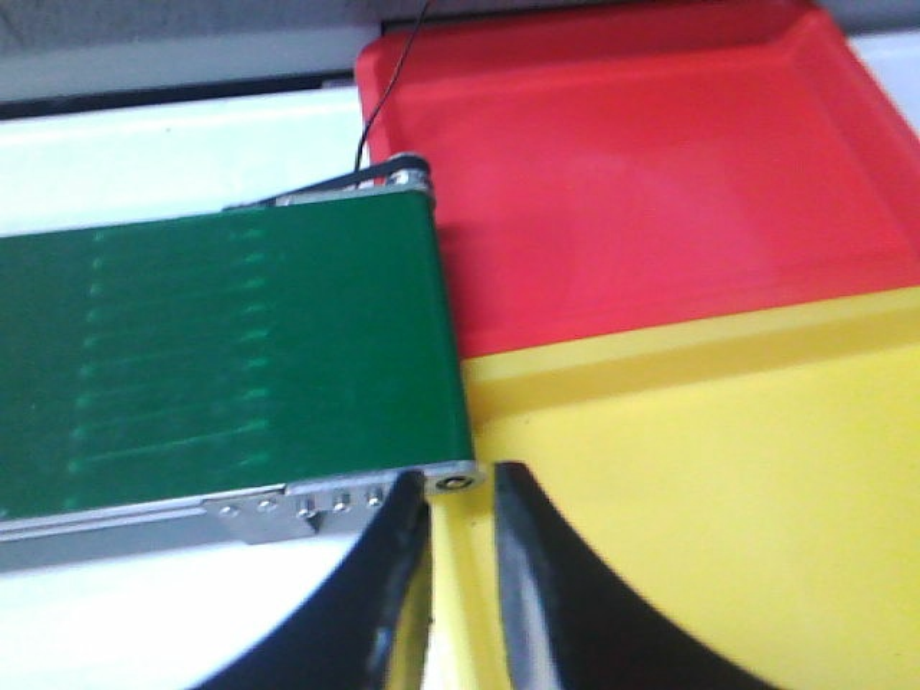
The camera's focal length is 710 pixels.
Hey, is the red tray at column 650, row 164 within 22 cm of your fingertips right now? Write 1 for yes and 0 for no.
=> 0
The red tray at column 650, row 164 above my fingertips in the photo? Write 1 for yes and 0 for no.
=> 1
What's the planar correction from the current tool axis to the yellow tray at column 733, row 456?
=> 13.6 cm to the right / 11.7 cm down
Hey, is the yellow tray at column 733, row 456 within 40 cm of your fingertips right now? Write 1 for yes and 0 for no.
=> 1
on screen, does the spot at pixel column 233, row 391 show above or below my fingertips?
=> above
